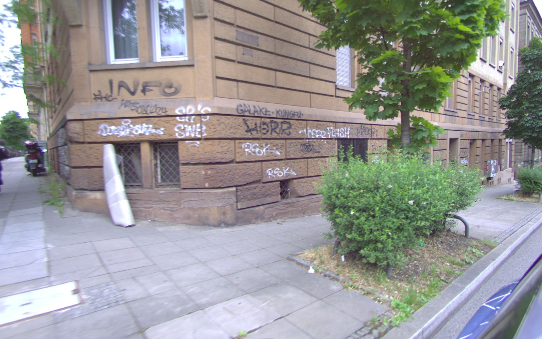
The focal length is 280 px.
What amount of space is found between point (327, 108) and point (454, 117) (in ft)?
32.4

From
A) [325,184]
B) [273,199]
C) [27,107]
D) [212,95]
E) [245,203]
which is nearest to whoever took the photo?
[325,184]

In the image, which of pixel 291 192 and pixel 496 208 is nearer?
pixel 291 192

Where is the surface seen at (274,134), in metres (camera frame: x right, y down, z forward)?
(0.16, -0.67, 6.04)

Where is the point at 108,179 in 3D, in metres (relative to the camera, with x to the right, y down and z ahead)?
(-2.93, 0.23, 5.18)

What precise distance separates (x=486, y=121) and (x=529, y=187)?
7.46m

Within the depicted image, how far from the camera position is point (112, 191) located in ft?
16.7

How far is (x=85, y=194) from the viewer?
5453 mm

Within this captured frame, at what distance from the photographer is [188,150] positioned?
5.25 meters

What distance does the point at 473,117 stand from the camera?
51.1 ft

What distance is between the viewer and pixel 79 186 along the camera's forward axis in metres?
5.50

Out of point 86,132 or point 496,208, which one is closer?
point 86,132

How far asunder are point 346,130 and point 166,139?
15.6 ft

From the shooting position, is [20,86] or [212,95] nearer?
[212,95]

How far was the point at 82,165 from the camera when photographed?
5.50 metres

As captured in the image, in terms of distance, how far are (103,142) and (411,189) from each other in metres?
5.29

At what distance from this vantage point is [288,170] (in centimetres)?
634

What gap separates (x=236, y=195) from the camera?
5438mm

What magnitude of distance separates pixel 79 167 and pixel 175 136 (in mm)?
2058

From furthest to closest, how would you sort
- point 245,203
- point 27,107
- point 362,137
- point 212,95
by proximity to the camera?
point 362,137 → point 27,107 → point 245,203 → point 212,95

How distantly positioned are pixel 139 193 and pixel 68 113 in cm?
195

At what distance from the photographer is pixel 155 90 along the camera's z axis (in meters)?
5.35

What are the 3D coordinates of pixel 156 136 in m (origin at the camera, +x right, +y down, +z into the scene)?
(-2.08, -0.53, 5.25)
